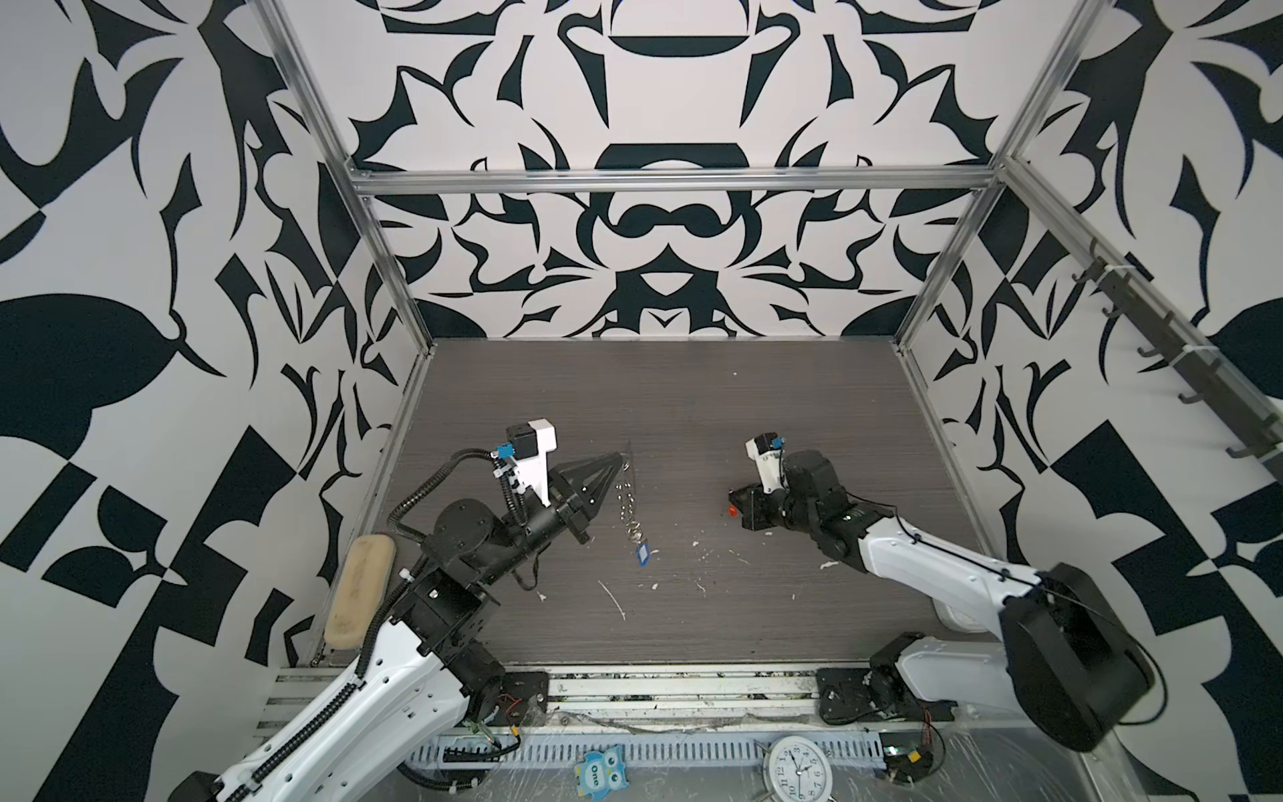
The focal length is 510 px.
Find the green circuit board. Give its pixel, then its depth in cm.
(908, 757), 71.1 cm
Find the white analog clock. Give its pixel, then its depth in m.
(796, 768), 0.667 m
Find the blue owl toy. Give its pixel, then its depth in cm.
(599, 774), 67.6 cm
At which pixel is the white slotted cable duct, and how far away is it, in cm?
(523, 751), 71.2 cm
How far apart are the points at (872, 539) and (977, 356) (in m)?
0.63
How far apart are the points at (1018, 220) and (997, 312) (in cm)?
16.9
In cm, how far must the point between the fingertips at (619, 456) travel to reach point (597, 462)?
3.3
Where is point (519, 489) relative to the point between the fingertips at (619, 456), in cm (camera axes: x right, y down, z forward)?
-10.6, 2.7, -7.0
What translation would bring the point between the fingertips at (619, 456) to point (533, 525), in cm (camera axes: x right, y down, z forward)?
-9.2, 6.8, -6.4
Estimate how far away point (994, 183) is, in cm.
93.9
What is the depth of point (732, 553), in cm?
89.9
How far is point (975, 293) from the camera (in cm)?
102.5
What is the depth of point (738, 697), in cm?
76.0
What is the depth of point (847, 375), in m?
1.20
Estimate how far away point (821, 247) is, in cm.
109.2
